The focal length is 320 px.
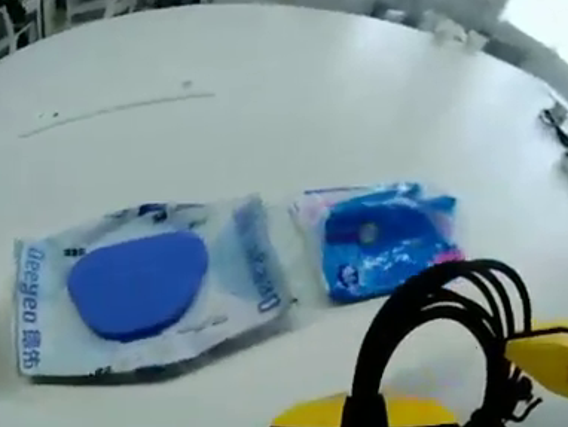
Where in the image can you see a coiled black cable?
(430, 341)

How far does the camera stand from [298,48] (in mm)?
531

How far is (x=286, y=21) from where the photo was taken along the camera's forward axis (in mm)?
658

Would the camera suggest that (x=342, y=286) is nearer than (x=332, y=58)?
Yes

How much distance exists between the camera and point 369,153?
1.102ft

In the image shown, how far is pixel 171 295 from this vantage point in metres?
0.195

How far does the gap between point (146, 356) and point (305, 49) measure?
1.784ft

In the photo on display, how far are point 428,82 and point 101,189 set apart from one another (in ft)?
1.862

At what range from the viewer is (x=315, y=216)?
0.858ft

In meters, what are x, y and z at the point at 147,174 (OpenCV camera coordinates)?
(-0.130, -0.040, 0.279)

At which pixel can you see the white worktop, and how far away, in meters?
[293,88], 0.416 meters

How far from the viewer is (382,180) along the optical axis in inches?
12.14

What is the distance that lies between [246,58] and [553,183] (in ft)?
1.829

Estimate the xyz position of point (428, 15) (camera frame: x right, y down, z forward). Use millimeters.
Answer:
(751, -1211, 1461)

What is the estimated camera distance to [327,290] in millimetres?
207

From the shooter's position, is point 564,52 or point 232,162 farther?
point 564,52

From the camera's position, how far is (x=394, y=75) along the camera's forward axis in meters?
0.521

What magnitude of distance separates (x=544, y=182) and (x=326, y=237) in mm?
430

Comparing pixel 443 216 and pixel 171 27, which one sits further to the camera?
pixel 171 27

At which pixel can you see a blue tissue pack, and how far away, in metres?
(379, 237), 0.243 metres
